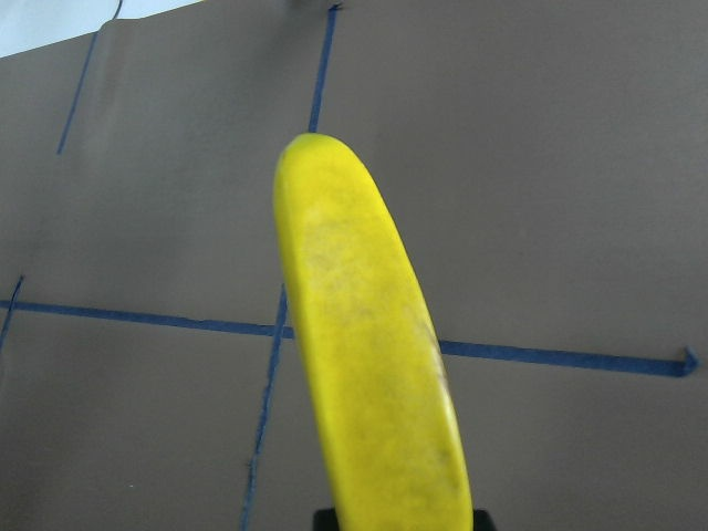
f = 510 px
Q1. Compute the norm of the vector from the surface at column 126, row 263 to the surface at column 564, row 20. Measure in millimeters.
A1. approximately 489 mm

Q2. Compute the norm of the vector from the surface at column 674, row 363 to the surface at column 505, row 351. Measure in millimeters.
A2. approximately 103 mm

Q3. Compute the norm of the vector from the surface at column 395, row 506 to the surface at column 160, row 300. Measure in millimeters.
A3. approximately 463 mm

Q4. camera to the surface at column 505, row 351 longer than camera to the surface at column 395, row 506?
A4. yes

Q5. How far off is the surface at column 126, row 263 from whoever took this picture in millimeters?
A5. approximately 562 mm

